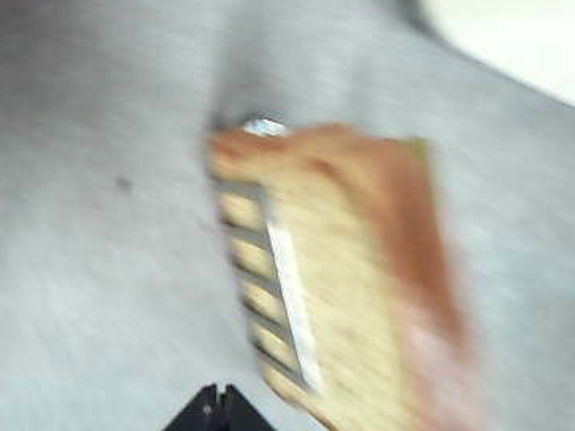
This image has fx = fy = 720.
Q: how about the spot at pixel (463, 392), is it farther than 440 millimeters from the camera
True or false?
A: false
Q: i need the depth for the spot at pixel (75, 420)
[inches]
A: 10.6 inches
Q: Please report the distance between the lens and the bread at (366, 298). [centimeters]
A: 19.8 centimeters
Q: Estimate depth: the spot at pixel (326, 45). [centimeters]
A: 33.0 centimeters
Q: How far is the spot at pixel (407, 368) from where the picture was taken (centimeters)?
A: 18.5 centimeters
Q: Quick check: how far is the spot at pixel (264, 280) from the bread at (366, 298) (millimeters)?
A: 81 millimeters
